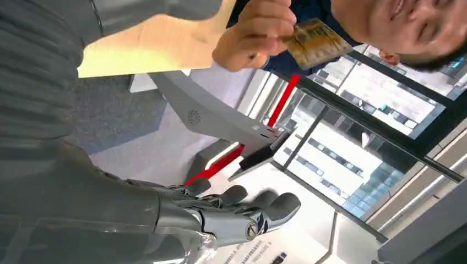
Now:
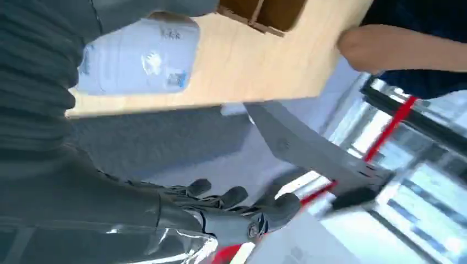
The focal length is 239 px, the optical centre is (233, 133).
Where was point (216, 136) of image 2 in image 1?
[130, 115]
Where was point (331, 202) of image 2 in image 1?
[239, 163]
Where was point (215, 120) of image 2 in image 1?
[127, 97]
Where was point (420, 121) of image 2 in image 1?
[317, 90]
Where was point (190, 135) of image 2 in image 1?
[98, 116]
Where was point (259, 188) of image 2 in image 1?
[184, 163]
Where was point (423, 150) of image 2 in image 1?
[320, 114]
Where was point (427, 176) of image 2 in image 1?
[324, 135]
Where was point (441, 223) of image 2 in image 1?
[335, 171]
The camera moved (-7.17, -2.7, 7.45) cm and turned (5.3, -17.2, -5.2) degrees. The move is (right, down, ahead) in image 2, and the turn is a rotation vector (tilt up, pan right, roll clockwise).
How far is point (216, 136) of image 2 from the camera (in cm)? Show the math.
Same point in image 1: (130, 115)
Lens distortion: small
Without the rotation = (130, 115) rotated by (-5.3, 17.2, 5.2) degrees = (208, 132)
Parallax in x = 208 - 216 = -8 px, too small to triangulate
Depth by eye: about 180.9 cm
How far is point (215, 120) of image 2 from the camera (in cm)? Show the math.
Same point in image 1: (127, 97)
Lens distortion: small
Without the rotation = (127, 97) rotated by (-5.3, 17.2, 5.2) degrees = (208, 116)
Parallax in x = 208 - 215 = -7 px, too small to triangulate
Depth by eye: about 168.1 cm
